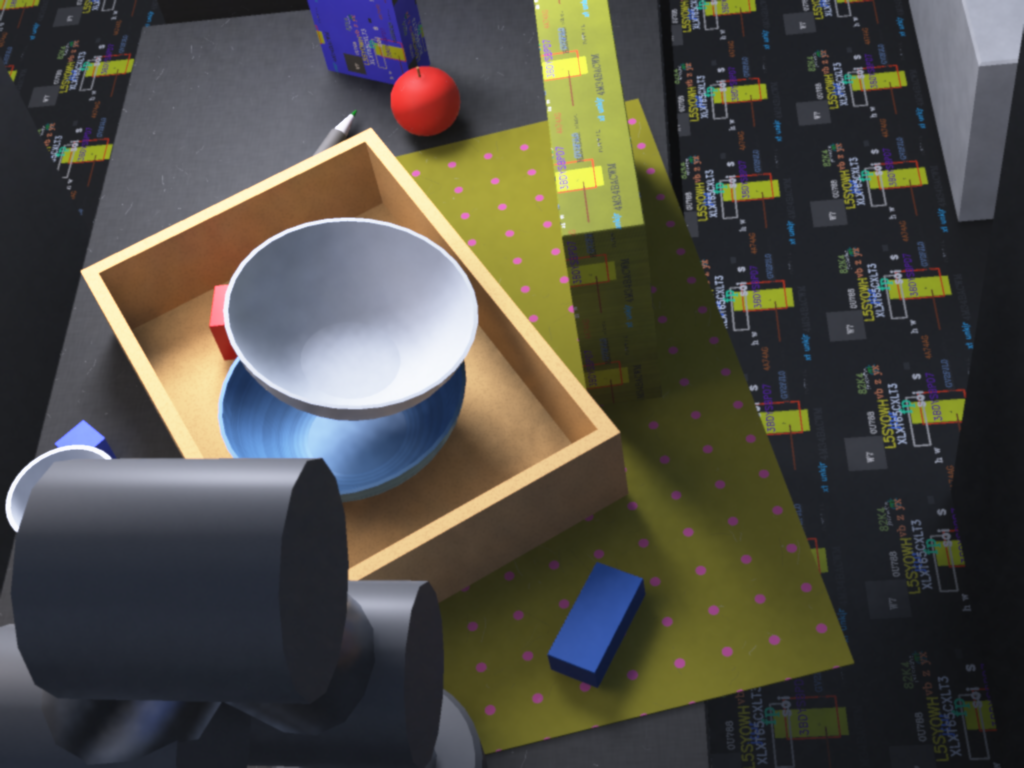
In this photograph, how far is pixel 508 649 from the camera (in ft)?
3.412

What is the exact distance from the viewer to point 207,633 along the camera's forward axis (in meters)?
0.607

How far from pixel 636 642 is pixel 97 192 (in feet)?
6.577

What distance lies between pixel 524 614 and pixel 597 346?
0.197 meters

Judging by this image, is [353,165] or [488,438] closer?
[488,438]

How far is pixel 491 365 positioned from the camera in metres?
1.189

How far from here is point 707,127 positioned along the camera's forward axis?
267.0 centimetres

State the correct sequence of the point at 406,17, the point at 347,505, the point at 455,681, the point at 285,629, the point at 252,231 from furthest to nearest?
the point at 406,17, the point at 252,231, the point at 347,505, the point at 455,681, the point at 285,629

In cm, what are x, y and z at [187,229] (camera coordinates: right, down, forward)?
(-25.7, -12.3, 122.4)

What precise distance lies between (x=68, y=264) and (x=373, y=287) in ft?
2.173

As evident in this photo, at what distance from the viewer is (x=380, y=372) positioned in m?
1.133

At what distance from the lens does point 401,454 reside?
3.748ft

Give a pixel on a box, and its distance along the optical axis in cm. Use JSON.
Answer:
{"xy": [598, 201], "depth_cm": 102.4}

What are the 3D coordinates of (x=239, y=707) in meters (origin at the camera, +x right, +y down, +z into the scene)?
(-0.131, 0.156, 0.743)

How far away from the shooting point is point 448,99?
1.330 metres

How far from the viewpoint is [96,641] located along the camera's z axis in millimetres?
615

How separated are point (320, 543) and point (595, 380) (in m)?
0.500

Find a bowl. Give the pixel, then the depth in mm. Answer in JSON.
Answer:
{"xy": [350, 317], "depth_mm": 1162}

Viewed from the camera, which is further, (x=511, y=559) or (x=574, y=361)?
(x=574, y=361)
